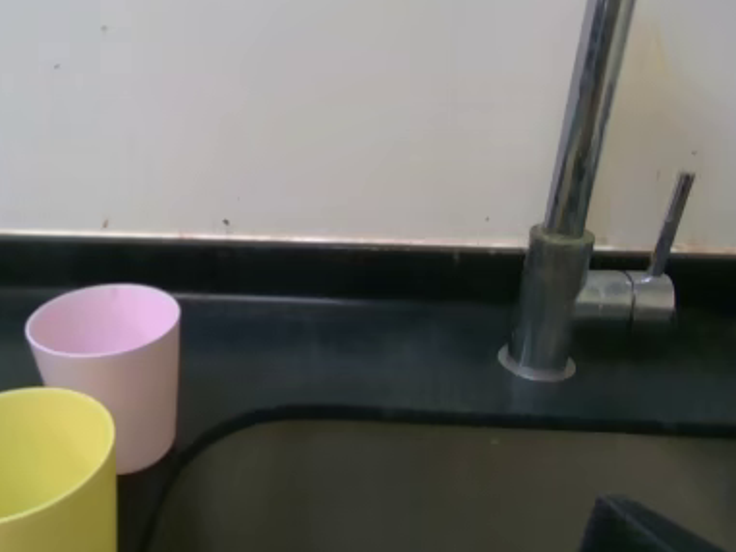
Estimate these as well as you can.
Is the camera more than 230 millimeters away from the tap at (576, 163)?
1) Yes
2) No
1
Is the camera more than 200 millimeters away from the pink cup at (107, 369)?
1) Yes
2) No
1
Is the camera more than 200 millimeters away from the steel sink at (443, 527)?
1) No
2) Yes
2
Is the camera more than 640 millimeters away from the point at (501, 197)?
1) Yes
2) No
2
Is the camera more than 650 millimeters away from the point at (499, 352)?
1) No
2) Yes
1
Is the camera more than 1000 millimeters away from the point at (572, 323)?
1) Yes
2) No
2
